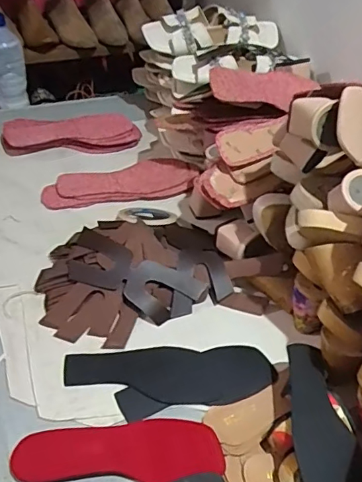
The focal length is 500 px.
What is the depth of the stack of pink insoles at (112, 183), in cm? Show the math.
Edges: (42, 191), (198, 175)
Real size ≈ 28.9 cm
Apparent size = √((198 - 42)² + (191 - 175)²) = 157 px
Distance = focal length · real size / apparent size = 500 · 28.9 / 157 = 92.0 cm
